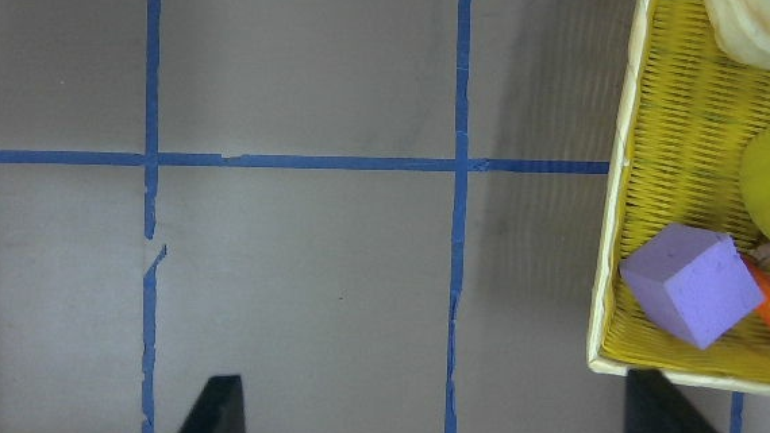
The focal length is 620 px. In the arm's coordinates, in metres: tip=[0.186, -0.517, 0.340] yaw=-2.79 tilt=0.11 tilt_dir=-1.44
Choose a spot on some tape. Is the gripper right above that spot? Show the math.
Tape: at (451, 416)
Spot straight below the gripper: (391, 236)
Offset right in the image ≈ 0.047 m
Offset up in the image ≈ -0.149 m
Image right, in the arm's axes = (cos(yaw), sin(yaw)) = (cos(-2.79), sin(-2.79)) = (-0.939, -0.344)
Image up, in the arm's axes = (-sin(yaw), cos(yaw)) = (0.344, -0.939)
Move = offset right × image right + offset up × image up = 0.047 × (-0.939, -0.344) + (-0.149) × (0.344, -0.939) = (-0.095, 0.124) m
Goal = tip + move = (0.186, -0.517) + (-0.095, 0.124) = (0.091, -0.393) m
Length of the move = √((-0.095)² + 0.124²) = 0.156 m
Lined up (within 0.02 m)? 0.156 ≥ 0.02, so no
